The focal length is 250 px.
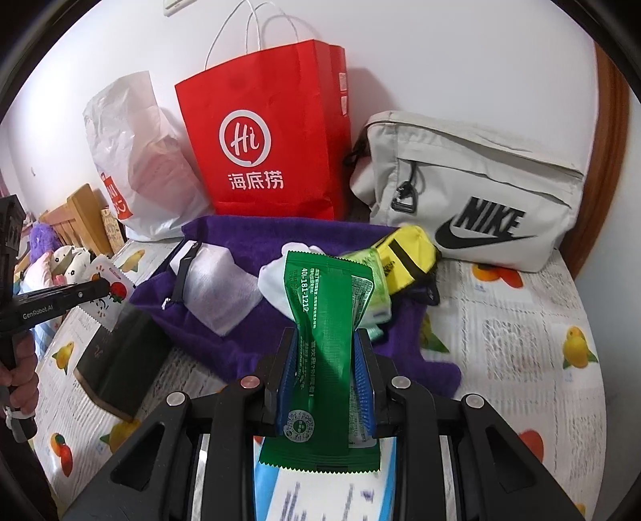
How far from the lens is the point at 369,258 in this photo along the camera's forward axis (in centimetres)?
23.5

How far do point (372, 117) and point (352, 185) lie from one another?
100mm

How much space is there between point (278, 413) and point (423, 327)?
0.211 meters

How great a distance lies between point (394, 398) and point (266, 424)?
0.139 ft

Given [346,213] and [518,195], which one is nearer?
[518,195]

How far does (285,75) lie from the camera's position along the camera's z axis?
213mm

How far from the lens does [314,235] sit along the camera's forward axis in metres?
0.337

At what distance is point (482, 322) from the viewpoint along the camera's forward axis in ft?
0.772

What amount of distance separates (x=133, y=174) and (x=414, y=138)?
0.412 meters

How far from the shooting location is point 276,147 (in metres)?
0.284

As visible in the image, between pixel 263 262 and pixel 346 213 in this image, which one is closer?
pixel 263 262

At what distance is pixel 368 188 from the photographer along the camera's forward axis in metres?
0.317

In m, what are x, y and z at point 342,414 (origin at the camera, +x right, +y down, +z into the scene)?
(0.007, 0.061, 0.094)

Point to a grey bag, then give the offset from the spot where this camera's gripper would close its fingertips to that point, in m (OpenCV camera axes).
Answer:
(473, 188), offset (0.170, -0.133, 0.107)

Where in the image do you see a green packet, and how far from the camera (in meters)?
(327, 341), 0.114 meters

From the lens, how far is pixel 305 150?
27.8 centimetres

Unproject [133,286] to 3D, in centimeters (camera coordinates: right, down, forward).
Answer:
(-21.3, 1.5, 21.2)

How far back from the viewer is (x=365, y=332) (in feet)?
0.381

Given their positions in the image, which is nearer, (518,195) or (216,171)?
(518,195)

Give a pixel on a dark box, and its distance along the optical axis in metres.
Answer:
(120, 357), 0.171 metres
